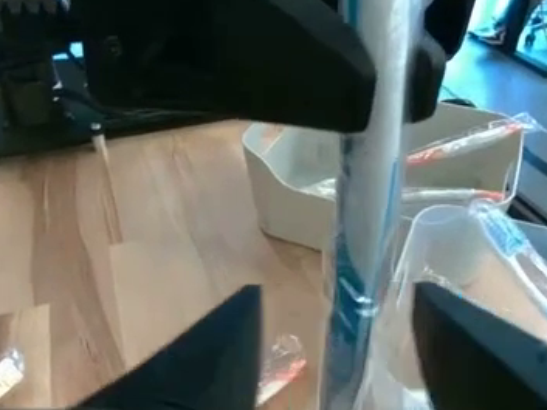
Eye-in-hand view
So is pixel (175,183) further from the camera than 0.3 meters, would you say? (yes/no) yes
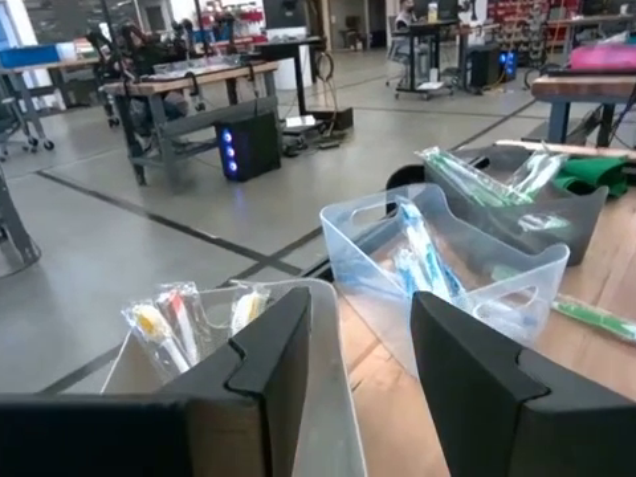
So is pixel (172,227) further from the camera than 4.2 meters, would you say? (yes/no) no
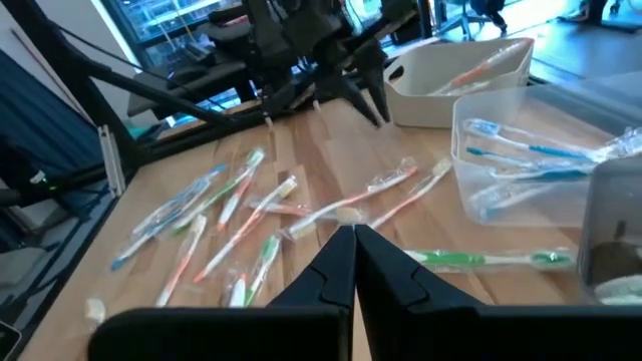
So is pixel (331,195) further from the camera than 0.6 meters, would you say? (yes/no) no
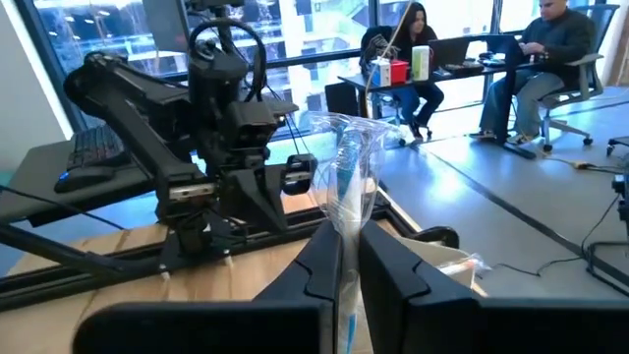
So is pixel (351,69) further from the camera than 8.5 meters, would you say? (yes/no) no
